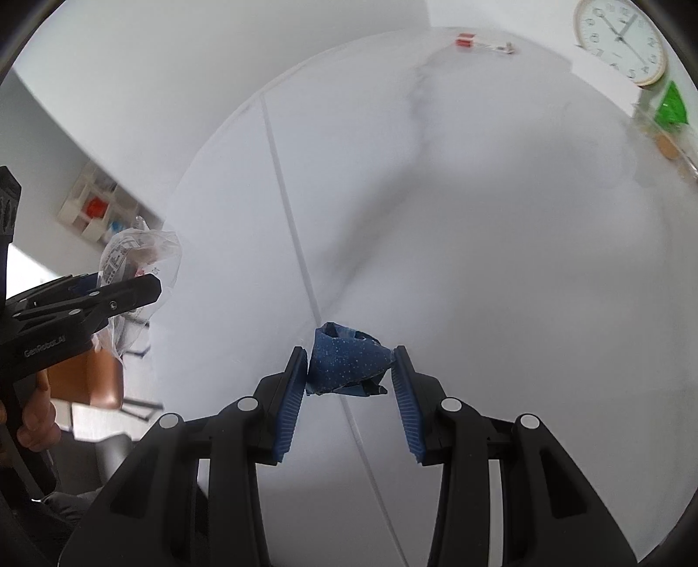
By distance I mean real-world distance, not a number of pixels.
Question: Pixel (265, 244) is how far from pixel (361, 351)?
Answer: Approx. 166 mm

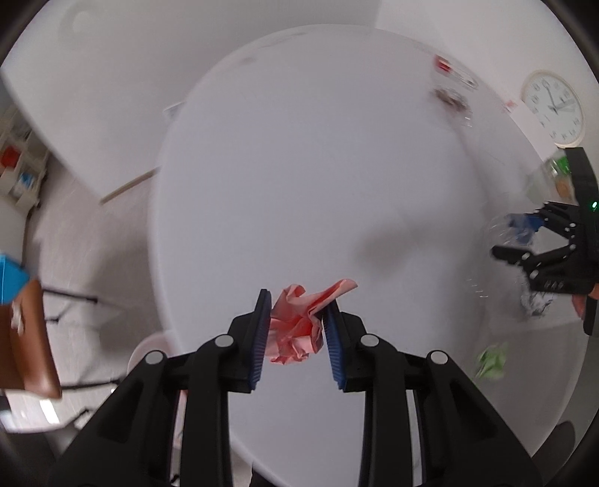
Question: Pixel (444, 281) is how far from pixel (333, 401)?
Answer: Approx. 147 mm

